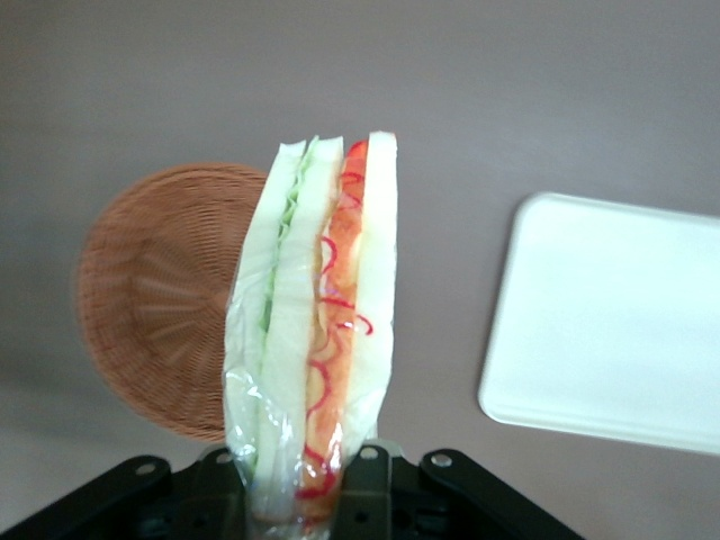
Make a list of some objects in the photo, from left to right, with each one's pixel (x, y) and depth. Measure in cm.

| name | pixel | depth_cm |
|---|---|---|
| brown wicker basket | [156, 270] | 47.4 |
| white plastic tray | [606, 324] | 48.9 |

